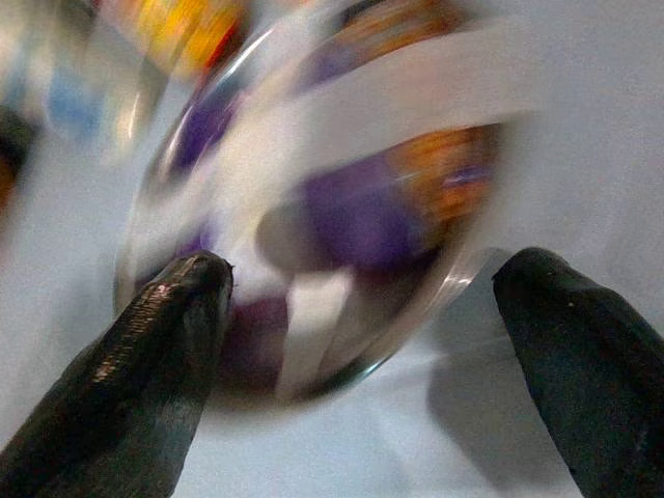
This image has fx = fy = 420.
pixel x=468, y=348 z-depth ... 10.4 centimetres
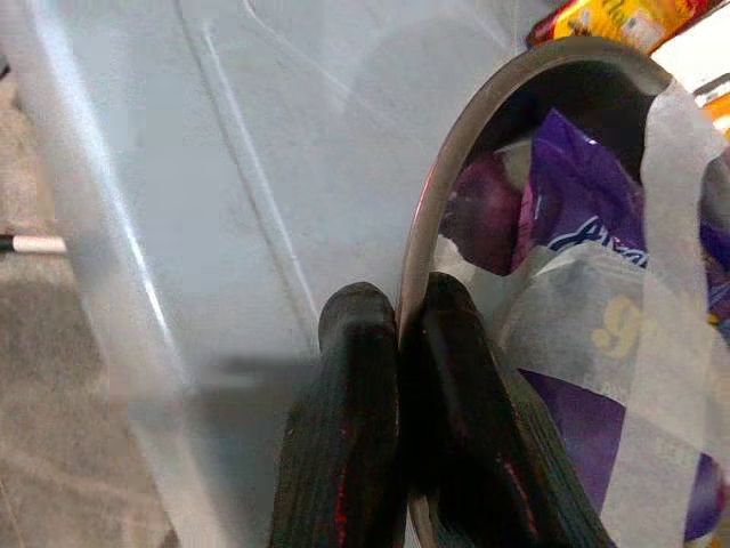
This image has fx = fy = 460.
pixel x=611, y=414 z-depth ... 10.8 centimetres
